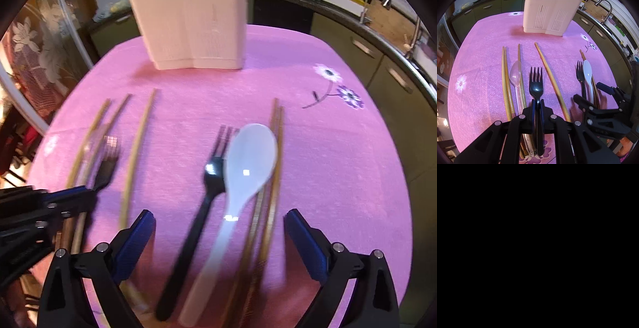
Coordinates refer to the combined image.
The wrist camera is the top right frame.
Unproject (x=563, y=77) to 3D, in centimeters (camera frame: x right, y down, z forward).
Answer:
(5.6, -1.1, 15.9)

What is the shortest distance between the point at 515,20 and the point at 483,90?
278 millimetres

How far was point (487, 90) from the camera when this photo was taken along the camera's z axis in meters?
0.121

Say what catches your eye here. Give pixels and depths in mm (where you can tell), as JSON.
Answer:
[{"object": "white utensil holder", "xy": [548, 16], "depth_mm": 146}, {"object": "pink flowered tablecloth", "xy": [481, 53], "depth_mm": 146}, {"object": "tap", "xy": [611, 10]}, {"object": "clear plastic spoon", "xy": [516, 74]}, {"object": "black plastic fork", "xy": [536, 82], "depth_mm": 141}]

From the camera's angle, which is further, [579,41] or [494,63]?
[579,41]

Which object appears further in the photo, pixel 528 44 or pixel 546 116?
pixel 528 44

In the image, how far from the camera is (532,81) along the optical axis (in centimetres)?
14.0

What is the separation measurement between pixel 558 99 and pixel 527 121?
0.083 meters

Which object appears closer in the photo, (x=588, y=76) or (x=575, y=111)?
(x=575, y=111)

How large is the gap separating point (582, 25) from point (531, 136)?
3.008ft

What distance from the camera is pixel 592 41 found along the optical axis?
276 millimetres

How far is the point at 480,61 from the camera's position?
0.138 meters

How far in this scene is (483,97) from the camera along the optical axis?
0.379ft

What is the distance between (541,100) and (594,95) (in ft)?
0.482

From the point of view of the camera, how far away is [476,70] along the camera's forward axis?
130 mm

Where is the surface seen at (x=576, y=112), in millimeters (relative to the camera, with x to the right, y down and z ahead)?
(79, 61, 136)

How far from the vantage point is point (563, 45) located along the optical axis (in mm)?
202

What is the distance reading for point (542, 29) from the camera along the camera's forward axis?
0.190m
